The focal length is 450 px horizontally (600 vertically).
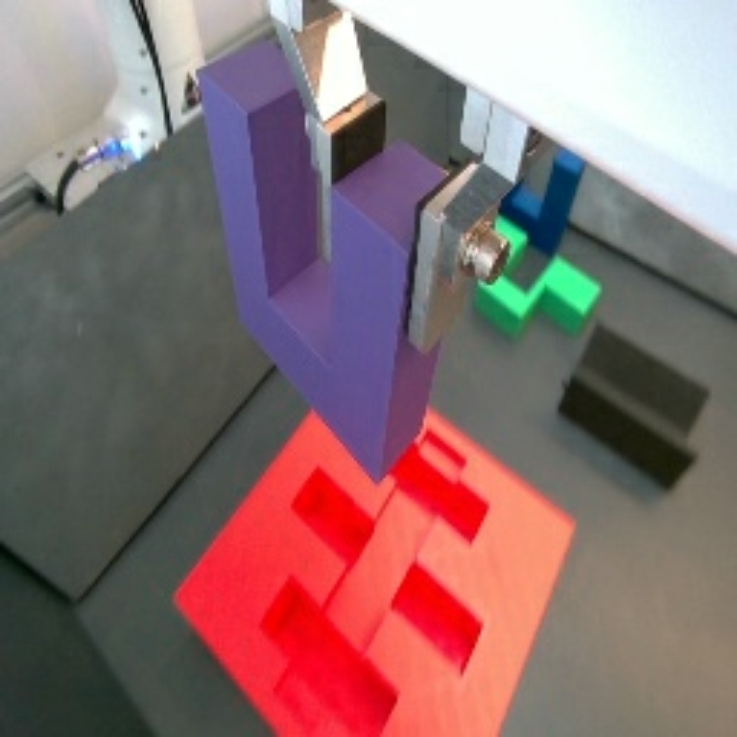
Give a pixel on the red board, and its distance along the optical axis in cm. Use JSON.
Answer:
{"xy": [249, 565], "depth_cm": 35.4}

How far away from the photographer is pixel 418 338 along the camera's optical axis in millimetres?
138

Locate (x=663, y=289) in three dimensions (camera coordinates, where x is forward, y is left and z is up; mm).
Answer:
(573, -390, 79)

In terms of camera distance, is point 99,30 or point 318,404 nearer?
point 318,404

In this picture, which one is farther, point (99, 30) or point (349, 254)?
point (99, 30)

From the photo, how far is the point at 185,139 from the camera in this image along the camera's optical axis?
1.494ft

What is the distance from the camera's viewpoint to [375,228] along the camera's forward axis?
12.9cm

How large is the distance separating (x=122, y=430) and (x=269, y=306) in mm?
281

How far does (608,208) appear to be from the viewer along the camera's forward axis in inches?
23.75

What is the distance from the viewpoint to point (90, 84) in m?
0.842

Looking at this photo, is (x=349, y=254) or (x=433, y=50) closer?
(x=433, y=50)

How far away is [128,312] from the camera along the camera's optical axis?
16.51 inches

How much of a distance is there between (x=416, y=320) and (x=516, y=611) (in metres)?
0.270

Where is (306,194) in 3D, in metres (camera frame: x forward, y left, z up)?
(0.191, 0.023, 0.057)

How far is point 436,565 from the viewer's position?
354 mm

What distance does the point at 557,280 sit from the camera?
1.762 feet

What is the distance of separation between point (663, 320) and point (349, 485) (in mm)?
430

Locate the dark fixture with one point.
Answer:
[634, 404]

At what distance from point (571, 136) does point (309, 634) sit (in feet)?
1.207
